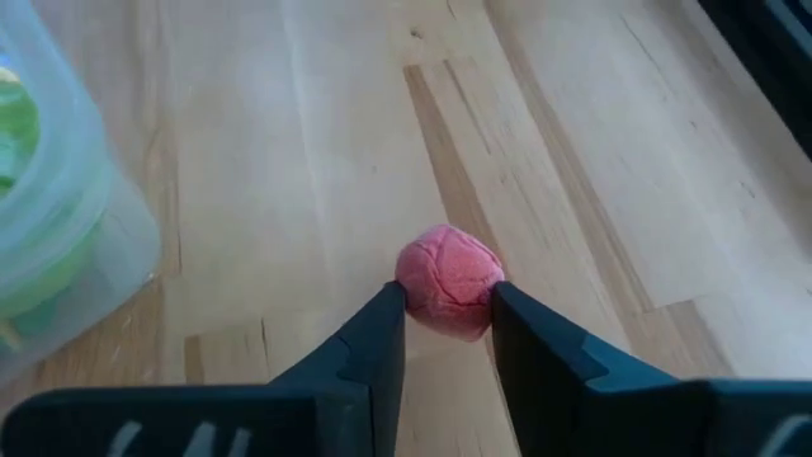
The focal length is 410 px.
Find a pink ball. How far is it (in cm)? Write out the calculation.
Location: (449, 272)
Endpoints: (426, 325), (470, 236)
Span in the image = √((470 - 426)² + (325 - 236)²) = 99 px
True span ≈ 2.6 cm
Distance = focal length · true span / span in the image = 410 · 2.6 / 99 = 10.8 cm
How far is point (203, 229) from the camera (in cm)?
14.2
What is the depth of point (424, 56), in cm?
17.4
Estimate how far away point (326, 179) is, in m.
0.15
